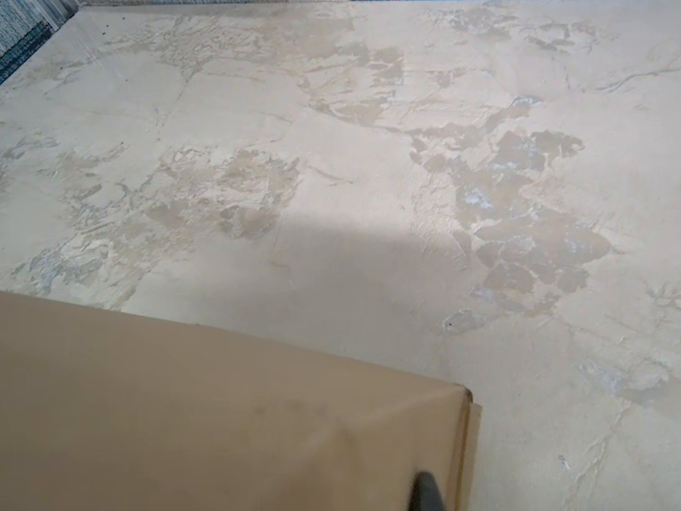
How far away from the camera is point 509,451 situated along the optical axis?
0.661 ft

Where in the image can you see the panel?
(101, 443)

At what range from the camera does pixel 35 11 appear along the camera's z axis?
0.666m

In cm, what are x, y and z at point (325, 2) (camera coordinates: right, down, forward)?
(-1.2, -26.4, 48.2)

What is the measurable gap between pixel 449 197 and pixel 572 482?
0.591 ft

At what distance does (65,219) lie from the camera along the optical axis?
0.392 m

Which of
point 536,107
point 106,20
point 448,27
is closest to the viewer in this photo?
point 536,107

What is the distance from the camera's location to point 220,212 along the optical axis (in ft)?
1.137

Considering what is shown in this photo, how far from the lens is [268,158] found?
1.200 feet

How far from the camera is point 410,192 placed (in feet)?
1.006

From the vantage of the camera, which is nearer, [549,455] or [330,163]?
[549,455]

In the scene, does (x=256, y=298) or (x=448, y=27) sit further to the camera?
(x=448, y=27)

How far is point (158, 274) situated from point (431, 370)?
21.0cm

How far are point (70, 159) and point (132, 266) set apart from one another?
0.536 feet

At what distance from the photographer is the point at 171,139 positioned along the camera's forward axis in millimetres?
416

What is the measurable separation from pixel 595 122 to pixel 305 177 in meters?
0.225

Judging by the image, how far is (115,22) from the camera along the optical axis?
579 mm

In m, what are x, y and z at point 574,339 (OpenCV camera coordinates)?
(0.131, 0.044, 0.219)
